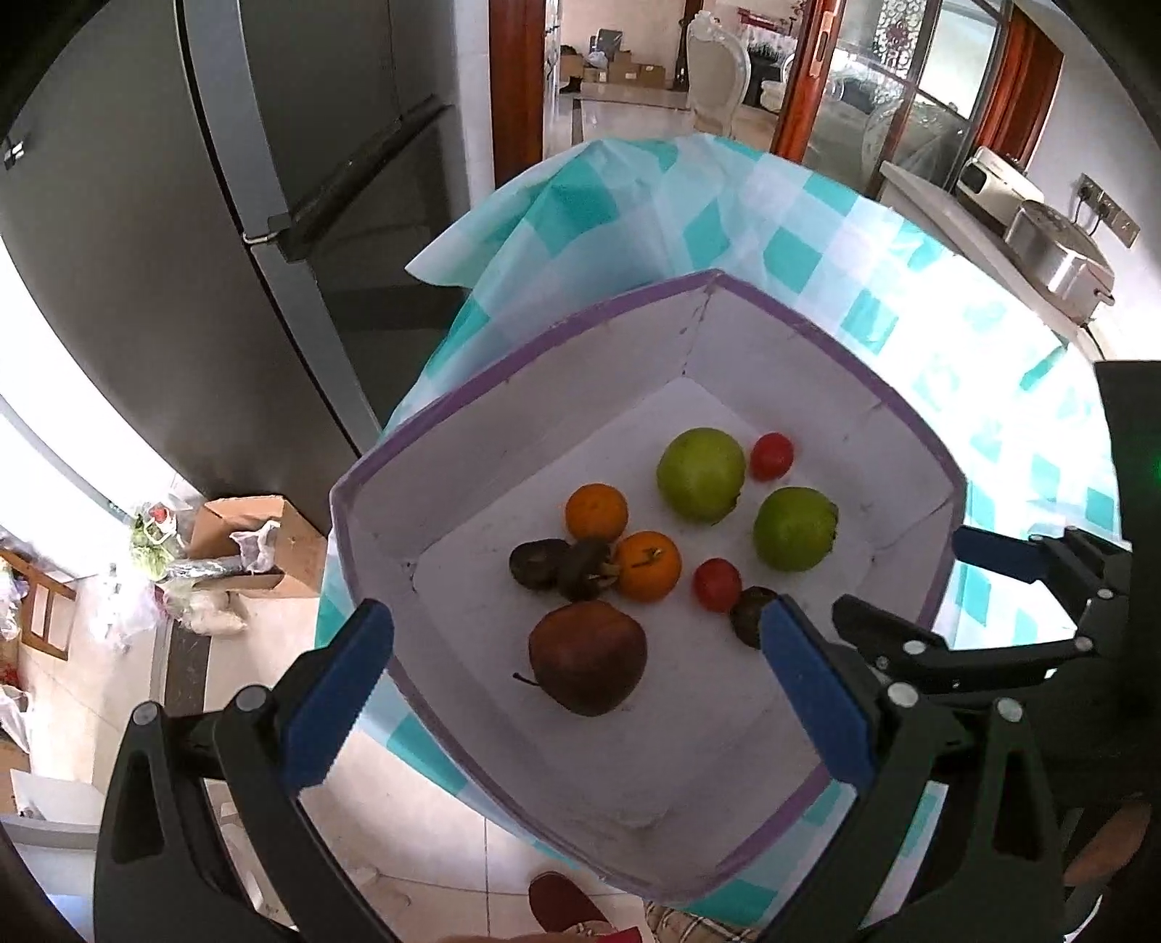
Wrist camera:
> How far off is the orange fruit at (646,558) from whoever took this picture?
About 25.7 cm from the camera.
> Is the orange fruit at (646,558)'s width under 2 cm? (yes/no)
No
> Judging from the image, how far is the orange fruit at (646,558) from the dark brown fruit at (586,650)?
Roughly 7.1 cm.
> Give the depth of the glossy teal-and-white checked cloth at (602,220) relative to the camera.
I'd estimate 24.7 cm.
